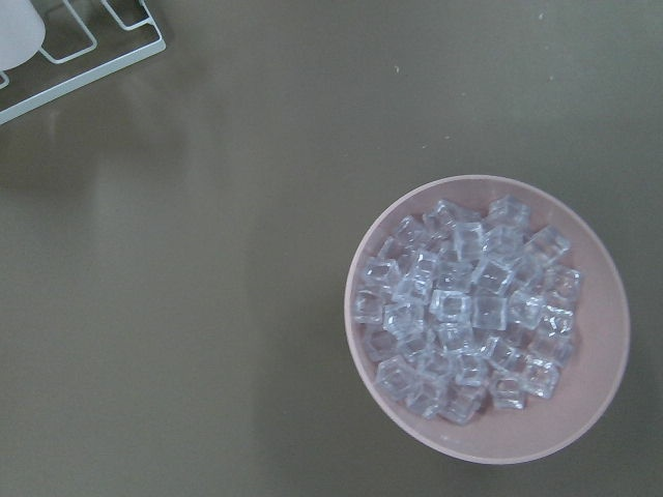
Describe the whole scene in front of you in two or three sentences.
A round, pale pink bowl holding many clear, ice-like cubes sits on a plain grey-brown surface, toward the right. In the top-left corner, part of a white wire rack is visible with a white rounded object on it. The rest of the surface is mostly empty apart from a few tiny specks.
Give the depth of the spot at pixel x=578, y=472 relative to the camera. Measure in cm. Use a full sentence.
The estimated depth of the spot at pixel x=578, y=472 from the camera is 40.5 cm.
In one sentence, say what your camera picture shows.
The picture shows a pink bowl of transparent cubes on a dull grey-brown surface, with part of a white rack in the top-left corner.
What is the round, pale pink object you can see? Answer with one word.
Bowl
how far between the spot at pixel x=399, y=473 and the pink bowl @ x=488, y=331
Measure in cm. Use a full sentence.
The Euclidean distance from the spot at pixel x=399, y=473 to the pink bowl @ x=488, y=331 measures 14.2 cm.
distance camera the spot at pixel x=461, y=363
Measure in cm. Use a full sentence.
The camera is separated from the spot at pixel x=461, y=363 by 36.7 cm.
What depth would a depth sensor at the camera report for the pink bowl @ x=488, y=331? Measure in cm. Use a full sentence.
Seen from the camera, the pink bowl @ x=488, y=331 lies at a depth of 37.0 cm.
